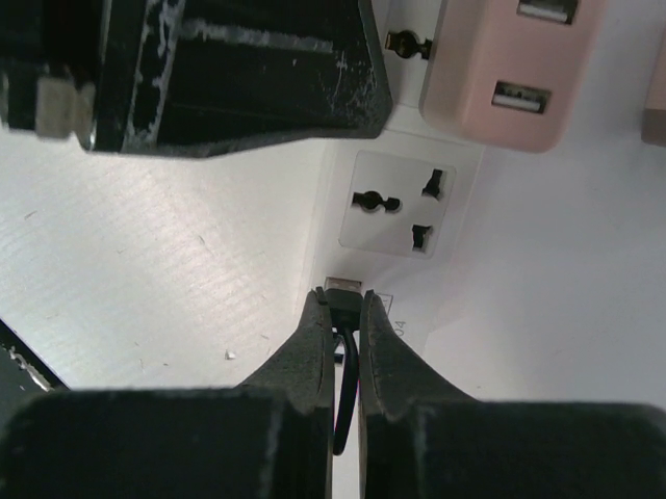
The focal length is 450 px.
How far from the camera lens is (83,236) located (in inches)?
7.00

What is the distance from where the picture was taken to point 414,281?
161 millimetres

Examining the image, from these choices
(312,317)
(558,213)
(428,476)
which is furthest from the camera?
(558,213)

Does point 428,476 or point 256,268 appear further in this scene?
point 256,268

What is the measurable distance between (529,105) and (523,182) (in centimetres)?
9.2

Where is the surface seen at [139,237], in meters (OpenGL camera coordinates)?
(-0.076, 0.005, -0.180)

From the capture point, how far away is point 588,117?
0.172m

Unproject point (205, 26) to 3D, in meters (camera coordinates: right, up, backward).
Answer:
(-0.023, 0.040, -0.081)

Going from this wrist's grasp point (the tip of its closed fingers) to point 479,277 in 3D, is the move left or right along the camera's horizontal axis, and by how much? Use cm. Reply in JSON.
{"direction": "right", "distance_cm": 6.0}

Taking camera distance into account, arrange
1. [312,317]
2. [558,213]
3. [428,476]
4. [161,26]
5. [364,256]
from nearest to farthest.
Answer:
1. [428,476]
2. [161,26]
3. [312,317]
4. [364,256]
5. [558,213]

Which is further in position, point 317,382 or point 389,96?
point 389,96

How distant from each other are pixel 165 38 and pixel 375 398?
64mm

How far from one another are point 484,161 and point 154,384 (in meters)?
0.173

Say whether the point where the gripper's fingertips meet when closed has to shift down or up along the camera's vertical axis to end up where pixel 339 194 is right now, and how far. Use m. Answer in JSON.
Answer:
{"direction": "up", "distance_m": 0.035}

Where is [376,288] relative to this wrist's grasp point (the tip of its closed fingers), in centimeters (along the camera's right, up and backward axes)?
(1.0, 0.3, -1.1)

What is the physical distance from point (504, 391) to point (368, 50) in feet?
0.595

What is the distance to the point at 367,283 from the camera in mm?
160

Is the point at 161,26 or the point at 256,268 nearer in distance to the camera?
the point at 161,26

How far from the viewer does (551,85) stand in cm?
9.3

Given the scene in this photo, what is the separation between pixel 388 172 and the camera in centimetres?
14.7

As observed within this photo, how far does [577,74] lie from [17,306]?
212 millimetres

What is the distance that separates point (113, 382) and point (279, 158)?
0.126m

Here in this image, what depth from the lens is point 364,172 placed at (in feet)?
0.482

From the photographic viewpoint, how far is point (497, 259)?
7.62 inches

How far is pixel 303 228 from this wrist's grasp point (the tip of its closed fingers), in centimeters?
4.5

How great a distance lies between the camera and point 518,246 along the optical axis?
19.2 centimetres

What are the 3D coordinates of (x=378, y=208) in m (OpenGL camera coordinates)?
(0.015, 0.014, -0.151)
